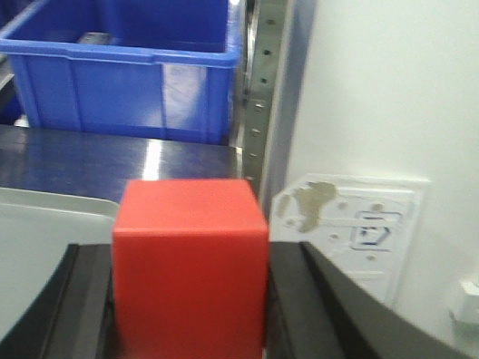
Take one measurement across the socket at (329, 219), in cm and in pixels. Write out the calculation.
Physical size ≈ 31.3 cm
Opposite edges: (272, 203), (410, 243)
Size in the image = sqrt((410 - 272)^2 + (243 - 203)^2) = 144 px
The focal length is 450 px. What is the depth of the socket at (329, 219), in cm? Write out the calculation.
Distance from the camera = focal length * physical size / size in the image = 450 * 31.3 / 144 = 97.8 cm
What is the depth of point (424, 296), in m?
1.039
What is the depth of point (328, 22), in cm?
80.0
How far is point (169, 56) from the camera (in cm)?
60.5
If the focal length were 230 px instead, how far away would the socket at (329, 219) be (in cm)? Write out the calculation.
Distance from the camera = focal length * physical size / size in the image = 230 * 31.3 / 144 = 50.0 cm
